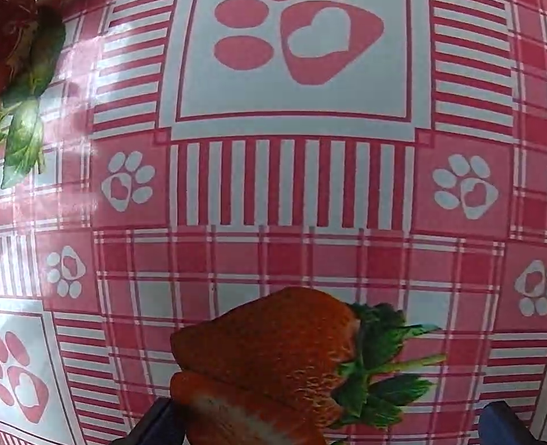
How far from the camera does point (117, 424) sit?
0.11 m

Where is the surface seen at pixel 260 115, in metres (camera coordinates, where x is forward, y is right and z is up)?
(0.095, -0.004, 0.030)

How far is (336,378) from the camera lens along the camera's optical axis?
0.09m

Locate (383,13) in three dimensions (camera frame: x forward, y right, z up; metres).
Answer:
(0.086, 0.028, 0.062)

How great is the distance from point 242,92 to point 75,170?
6.0cm

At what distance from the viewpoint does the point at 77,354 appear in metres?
0.11

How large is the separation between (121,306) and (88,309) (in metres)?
0.01

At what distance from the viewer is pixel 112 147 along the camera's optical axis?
10.2cm

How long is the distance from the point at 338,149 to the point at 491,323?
69 mm

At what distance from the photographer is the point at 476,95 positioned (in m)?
0.08

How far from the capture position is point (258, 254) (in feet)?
0.32

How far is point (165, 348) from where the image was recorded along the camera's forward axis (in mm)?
106

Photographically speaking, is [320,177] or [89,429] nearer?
[320,177]

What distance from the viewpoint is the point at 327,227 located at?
0.10 metres

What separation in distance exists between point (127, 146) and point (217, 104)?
30mm

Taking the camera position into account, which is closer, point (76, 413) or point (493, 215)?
point (493, 215)

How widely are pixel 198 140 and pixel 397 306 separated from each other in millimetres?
74

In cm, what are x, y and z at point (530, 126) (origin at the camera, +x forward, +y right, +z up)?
(8.2, 7.3, 3.3)

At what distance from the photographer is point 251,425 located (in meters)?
0.10

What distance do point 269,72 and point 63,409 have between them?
14.9 centimetres
